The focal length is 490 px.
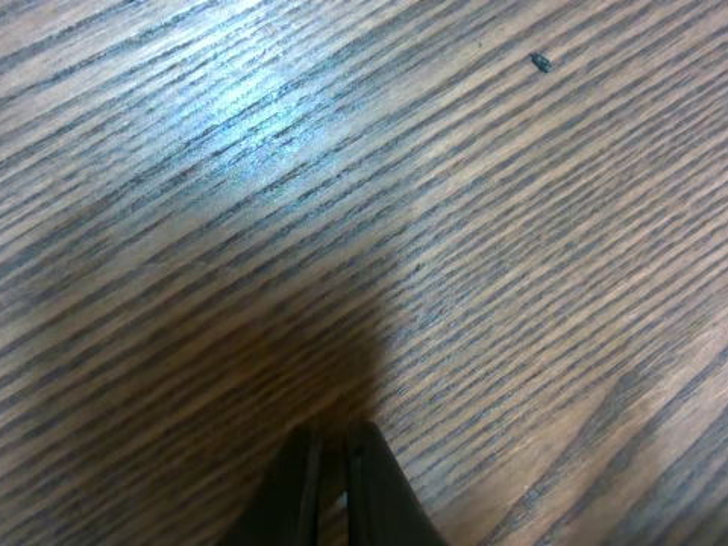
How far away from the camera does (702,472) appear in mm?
118

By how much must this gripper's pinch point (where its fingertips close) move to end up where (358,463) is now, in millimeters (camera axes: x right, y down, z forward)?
(7, -3, -15)

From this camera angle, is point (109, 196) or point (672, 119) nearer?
point (109, 196)

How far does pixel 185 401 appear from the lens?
0.296 ft

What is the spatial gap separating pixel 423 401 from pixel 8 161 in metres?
0.089

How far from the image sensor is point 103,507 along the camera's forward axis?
3.45 inches

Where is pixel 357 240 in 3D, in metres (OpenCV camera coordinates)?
(-0.002, -0.006, 0.096)

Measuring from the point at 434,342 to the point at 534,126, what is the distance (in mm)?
49

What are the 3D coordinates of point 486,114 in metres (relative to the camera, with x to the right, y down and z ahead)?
(0.024, -0.032, 0.101)

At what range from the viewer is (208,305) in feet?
0.296

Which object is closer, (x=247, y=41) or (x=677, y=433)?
(x=247, y=41)

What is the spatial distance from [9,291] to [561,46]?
4.59 inches

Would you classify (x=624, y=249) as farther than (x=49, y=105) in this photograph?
Yes

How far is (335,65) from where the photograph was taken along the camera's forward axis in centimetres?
9.4

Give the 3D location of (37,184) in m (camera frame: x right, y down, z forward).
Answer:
(-0.058, -0.016, 0.082)

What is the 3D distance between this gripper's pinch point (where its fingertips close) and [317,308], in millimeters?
27

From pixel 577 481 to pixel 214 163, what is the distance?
10.2 cm

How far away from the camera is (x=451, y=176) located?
100mm

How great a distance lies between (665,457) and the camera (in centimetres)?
11.6

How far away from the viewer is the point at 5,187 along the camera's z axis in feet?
0.266

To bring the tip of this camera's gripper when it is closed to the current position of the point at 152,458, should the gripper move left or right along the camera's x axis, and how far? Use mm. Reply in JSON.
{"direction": "left", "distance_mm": 31}

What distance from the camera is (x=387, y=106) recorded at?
0.096 metres

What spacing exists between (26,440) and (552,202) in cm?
11.2

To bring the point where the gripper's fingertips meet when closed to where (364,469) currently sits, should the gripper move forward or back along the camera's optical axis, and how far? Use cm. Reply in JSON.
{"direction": "back", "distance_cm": 2.0}

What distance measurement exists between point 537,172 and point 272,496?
80mm
